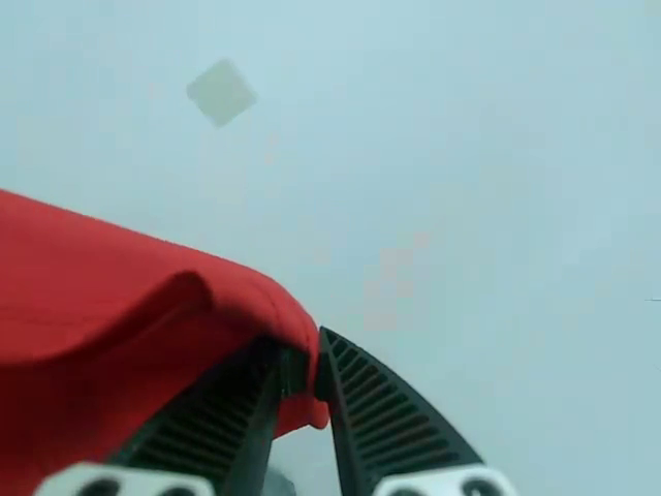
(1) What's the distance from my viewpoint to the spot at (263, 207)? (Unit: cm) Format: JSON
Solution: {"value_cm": 58.8}
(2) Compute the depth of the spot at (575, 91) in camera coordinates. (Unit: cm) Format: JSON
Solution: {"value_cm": 53.4}
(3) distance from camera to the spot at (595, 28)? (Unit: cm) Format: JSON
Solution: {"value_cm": 52.7}
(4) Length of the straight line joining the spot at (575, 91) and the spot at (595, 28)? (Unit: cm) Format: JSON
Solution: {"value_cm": 7.3}
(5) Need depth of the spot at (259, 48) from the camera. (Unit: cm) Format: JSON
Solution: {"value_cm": 56.2}
